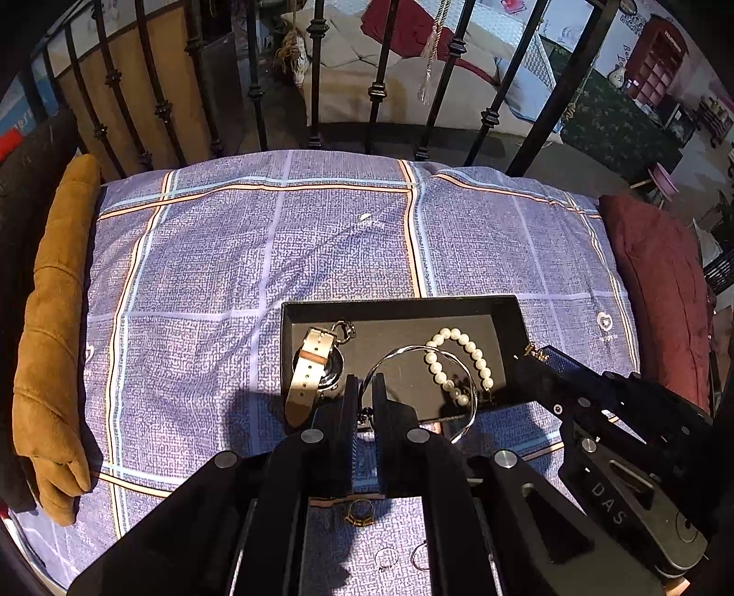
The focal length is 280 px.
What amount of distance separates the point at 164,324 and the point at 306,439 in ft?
0.70

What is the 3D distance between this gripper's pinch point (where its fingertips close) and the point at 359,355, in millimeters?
101

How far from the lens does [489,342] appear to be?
0.825 feet

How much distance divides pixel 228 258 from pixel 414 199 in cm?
20.3

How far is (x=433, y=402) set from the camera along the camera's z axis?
0.22m

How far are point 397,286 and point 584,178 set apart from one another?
2054mm

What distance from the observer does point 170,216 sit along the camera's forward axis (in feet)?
0.85

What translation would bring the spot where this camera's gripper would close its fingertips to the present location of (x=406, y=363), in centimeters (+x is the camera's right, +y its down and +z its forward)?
(3.4, 1.1, 10.3)

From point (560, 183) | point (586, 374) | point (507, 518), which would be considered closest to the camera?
point (507, 518)

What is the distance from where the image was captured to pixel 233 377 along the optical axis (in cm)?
20.3

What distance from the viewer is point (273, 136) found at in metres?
1.06

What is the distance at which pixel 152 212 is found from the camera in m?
0.26

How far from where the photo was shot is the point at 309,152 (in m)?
0.32

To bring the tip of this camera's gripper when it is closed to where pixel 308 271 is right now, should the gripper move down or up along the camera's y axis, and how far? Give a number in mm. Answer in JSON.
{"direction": "up", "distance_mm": 68}

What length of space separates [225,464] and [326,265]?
206 mm

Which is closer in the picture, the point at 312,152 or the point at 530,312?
the point at 530,312

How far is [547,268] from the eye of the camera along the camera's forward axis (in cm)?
29.9

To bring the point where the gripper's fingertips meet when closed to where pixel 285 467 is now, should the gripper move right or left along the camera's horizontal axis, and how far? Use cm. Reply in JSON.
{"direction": "left", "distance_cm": 2.1}

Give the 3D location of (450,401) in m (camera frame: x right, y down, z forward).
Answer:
(0.072, 0.079, 0.224)

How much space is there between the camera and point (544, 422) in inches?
8.69

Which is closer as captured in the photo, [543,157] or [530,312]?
[530,312]

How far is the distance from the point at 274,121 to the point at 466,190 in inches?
48.39

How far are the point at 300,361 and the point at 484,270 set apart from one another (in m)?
0.22

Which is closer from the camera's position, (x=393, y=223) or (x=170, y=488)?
(x=170, y=488)

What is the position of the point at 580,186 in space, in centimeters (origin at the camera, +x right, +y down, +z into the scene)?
(138.9, -79.4, 130.3)

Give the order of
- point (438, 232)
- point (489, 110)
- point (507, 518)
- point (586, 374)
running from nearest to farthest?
point (507, 518) → point (586, 374) → point (438, 232) → point (489, 110)

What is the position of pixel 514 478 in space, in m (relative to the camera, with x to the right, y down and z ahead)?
(0.039, 0.045, 0.057)
